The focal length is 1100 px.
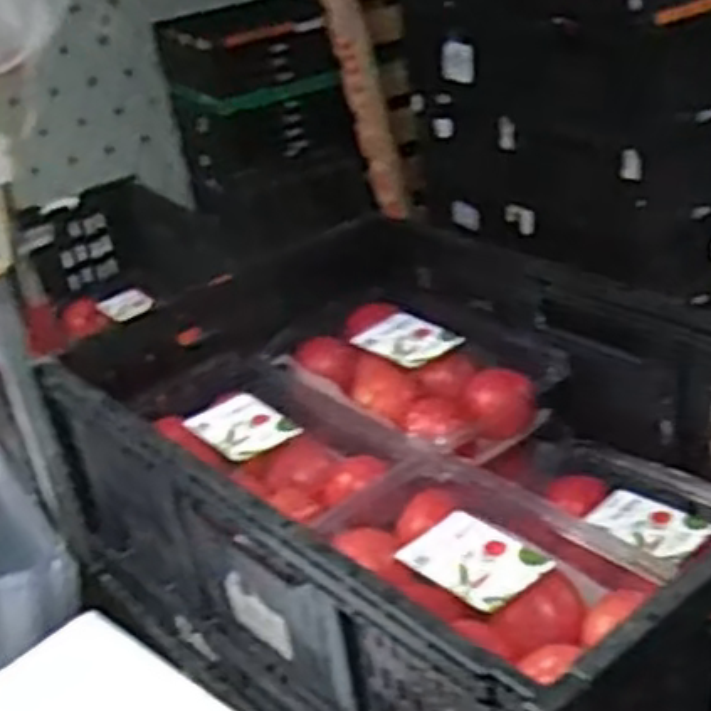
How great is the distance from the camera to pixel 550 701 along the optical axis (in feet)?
1.73

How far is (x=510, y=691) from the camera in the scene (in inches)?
21.45

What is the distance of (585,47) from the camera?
2328 mm

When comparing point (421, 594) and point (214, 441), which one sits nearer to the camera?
point (421, 594)

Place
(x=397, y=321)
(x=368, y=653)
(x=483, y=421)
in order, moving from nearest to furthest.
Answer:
(x=368, y=653), (x=483, y=421), (x=397, y=321)

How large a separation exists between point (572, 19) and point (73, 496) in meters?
1.71

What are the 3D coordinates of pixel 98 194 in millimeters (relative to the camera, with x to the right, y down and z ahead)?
(-390, -244, 1714)

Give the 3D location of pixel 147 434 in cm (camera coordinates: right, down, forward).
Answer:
(-15.8, 6.0, 84.1)

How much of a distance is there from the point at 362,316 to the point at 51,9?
42.9 centimetres

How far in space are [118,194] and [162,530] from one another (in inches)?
35.02

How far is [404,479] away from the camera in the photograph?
2.828 ft

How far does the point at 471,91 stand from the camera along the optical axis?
2.68 metres

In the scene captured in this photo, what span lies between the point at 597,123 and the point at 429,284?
56.16 inches

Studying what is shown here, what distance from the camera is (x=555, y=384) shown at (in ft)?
3.18

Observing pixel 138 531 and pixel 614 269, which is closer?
pixel 138 531

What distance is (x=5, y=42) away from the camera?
0.80 metres

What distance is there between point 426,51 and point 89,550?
6.568ft

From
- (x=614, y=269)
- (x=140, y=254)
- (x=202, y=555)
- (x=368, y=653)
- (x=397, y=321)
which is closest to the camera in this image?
(x=368, y=653)

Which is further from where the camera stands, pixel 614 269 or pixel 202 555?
pixel 614 269

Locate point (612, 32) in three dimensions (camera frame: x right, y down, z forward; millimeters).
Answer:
(521, -650, 2256)

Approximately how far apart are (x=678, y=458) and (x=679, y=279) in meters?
1.71

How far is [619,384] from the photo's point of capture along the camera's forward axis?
94.8cm

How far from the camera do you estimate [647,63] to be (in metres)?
2.23
